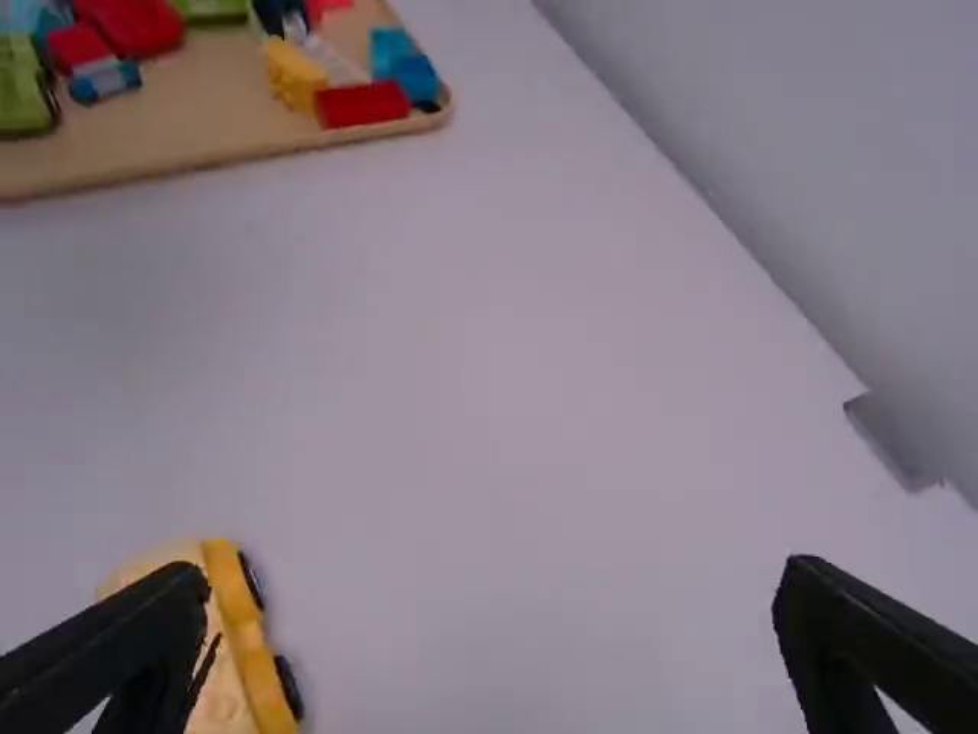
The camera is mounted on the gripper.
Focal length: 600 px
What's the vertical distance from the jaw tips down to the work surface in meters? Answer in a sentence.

I'd estimate 0.20 meters.

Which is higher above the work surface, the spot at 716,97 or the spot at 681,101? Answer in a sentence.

The spot at 716,97 is higher.

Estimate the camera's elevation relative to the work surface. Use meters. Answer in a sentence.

It's 0.29 meters up.

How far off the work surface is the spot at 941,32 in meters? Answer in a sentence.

It's 0.16 meters up.

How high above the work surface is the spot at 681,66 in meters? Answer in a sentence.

It's 0.05 meters up.

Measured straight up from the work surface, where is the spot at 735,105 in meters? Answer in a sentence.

Its height is 0.06 meters.

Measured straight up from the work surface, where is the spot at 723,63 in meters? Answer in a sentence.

It's 0.07 meters up.

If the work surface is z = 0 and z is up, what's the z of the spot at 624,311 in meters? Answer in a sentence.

Its height is 0.00 meters.

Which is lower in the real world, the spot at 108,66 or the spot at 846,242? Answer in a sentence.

It's the spot at 108,66.

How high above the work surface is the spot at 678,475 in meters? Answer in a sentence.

Its height is 0.00 meters.

